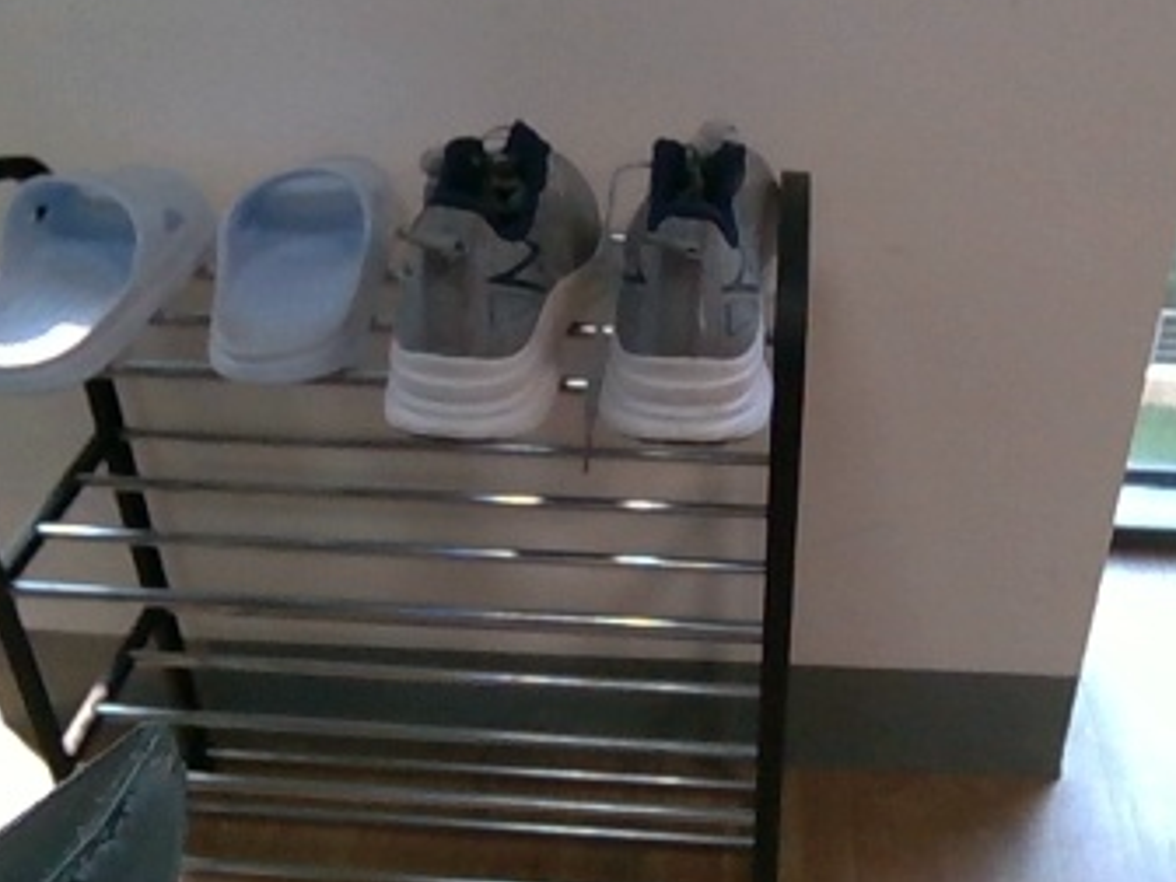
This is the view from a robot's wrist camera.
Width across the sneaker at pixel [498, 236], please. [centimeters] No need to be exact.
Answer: Something like 9 cm.
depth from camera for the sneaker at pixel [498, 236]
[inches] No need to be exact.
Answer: Close to 28 in.
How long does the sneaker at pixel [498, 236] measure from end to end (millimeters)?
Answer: 165 mm end to end.
